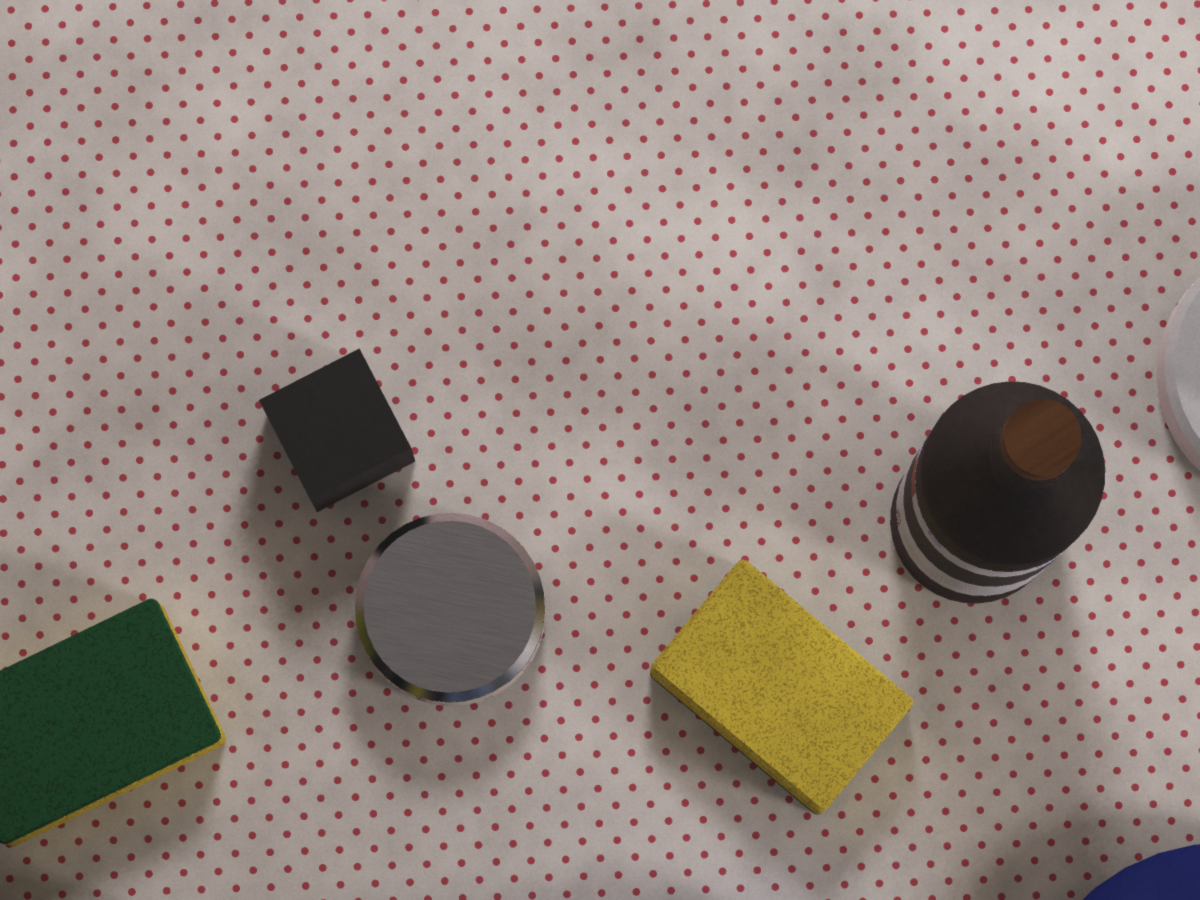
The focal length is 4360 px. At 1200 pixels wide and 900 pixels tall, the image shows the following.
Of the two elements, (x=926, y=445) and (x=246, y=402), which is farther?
(x=246, y=402)

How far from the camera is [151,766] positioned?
1938 millimetres

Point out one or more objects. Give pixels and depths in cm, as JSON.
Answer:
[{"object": "bottle", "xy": [997, 492], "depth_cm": 175.6}, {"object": "sponge", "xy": [97, 720], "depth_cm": 194.0}]

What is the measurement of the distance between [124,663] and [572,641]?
0.666 feet

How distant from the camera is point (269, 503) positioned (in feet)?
6.521

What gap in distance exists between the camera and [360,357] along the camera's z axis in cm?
194.5

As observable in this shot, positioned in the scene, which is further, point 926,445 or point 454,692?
point 454,692

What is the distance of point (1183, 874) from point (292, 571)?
424 millimetres

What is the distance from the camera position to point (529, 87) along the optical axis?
201.2 cm

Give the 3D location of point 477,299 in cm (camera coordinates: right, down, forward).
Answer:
(-5.6, -6.9, 200.0)

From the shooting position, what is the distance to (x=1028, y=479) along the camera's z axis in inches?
67.34

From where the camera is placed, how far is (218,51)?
2.013 metres

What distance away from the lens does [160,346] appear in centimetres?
199.6

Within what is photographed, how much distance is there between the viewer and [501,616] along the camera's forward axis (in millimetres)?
1947

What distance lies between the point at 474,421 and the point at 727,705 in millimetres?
178

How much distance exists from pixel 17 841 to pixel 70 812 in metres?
0.031

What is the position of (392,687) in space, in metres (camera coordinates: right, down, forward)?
(-0.094, 0.108, 1.978)
